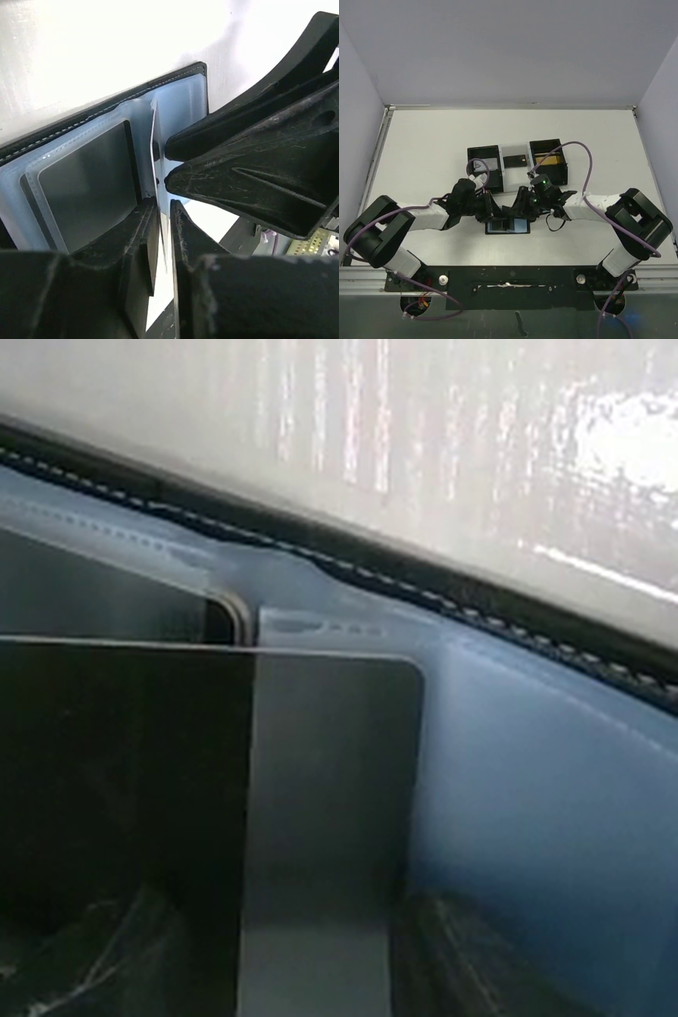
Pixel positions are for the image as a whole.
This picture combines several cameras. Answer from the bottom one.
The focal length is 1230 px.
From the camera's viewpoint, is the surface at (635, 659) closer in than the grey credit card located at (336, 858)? Yes
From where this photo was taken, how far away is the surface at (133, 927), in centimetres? 12 cm
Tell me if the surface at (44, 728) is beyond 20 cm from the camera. No
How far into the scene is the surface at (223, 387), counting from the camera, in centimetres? 15 cm
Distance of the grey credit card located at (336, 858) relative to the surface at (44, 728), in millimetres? 38 mm
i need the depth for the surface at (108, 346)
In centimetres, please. 16 cm
